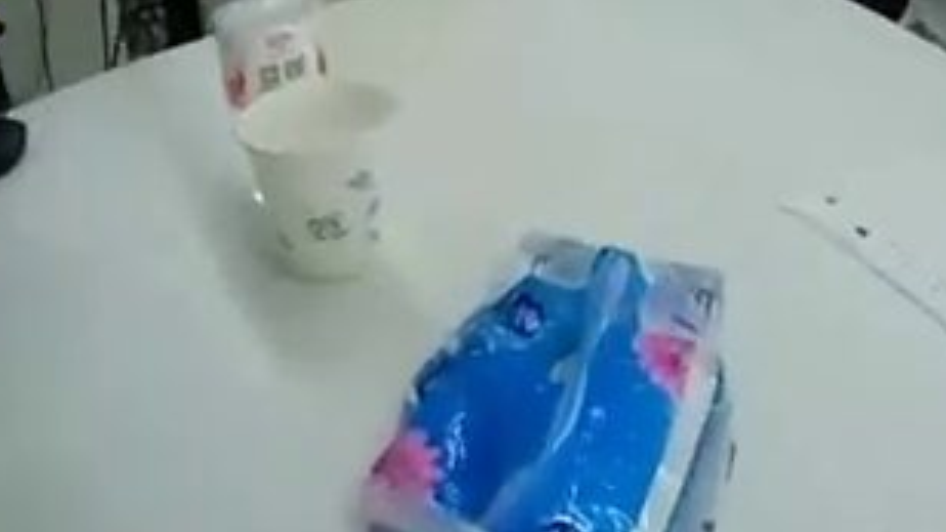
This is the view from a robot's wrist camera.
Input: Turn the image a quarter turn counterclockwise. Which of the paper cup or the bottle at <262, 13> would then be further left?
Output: the bottle
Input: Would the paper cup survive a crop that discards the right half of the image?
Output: yes
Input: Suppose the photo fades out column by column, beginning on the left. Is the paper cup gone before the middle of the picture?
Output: yes
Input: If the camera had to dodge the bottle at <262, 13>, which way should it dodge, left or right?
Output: right
